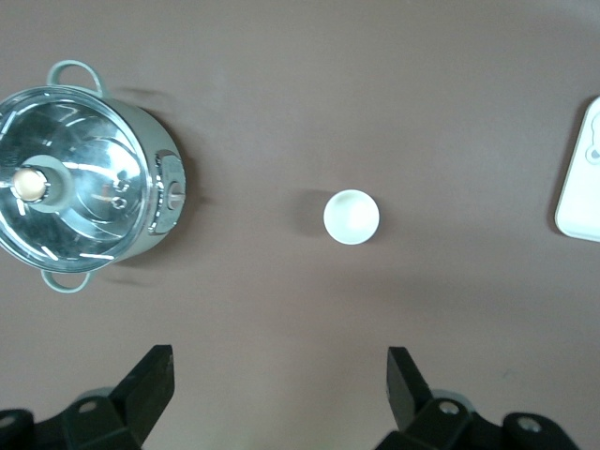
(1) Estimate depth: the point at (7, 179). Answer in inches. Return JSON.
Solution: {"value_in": 18.5}
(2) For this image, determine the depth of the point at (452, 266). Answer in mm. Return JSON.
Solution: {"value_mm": 599}
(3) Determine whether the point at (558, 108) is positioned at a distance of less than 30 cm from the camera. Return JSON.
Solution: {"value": false}
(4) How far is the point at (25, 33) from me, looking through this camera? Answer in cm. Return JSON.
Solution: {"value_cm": 57.0}
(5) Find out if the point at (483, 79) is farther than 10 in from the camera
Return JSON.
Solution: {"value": true}
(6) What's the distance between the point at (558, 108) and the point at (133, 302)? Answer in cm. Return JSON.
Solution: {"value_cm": 76.2}
